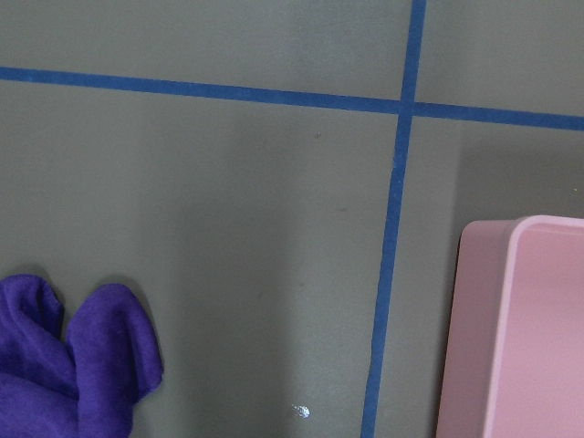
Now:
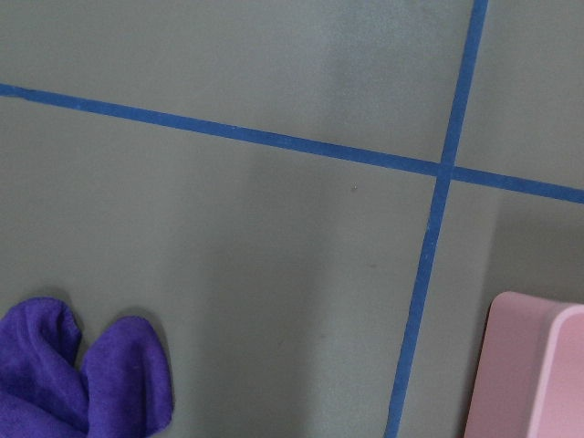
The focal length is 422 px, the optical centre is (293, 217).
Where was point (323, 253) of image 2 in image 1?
[293, 202]
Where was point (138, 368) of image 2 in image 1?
[121, 332]
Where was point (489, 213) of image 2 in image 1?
[453, 146]
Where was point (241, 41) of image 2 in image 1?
out of view
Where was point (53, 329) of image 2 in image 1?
[34, 305]
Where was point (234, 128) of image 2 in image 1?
[190, 85]
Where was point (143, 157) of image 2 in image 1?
[103, 124]
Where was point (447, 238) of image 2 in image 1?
[414, 175]
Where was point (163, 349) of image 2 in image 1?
[146, 313]
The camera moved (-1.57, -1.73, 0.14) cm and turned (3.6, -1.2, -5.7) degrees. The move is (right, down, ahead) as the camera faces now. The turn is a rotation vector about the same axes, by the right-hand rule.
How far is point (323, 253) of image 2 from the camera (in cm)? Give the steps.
Same point in image 1: (293, 202)
Lens distortion: small
With the camera's turn undone = (293, 202) rotated by (-3.6, 1.2, 5.7) degrees = (302, 229)
Parallax in y = 229 − 253 = -24 px
Pixels from centre = 229 − 217 = 12 px
Depth = (focal length × move down − pixels from centre × move ahead) / parallax = (422 × (-1.73) − 12 × 0.14) / (-24) = (-730.06 − 1.68) / (-24) = -731.74 / (-24) = 30.5 cm
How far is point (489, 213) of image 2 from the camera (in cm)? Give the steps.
Same point in image 1: (453, 146)
Lens distortion: small
With the camera's turn undone = (453, 146) rotated by (-3.6, 1.2, 5.7) degrees = (467, 189)
Parallax in y = 189 − 213 = -24 px
Pixels from centre = 189 − 217 = -28 px
Depth = (focal length × move down − pixels from centre × move ahead) / parallax = (422 × (-1.73) − (-28) × 0.14) / (-24) = (-730.06 − (-3.92)) / (-24) = -726.14 / (-24) = 30.3 cm
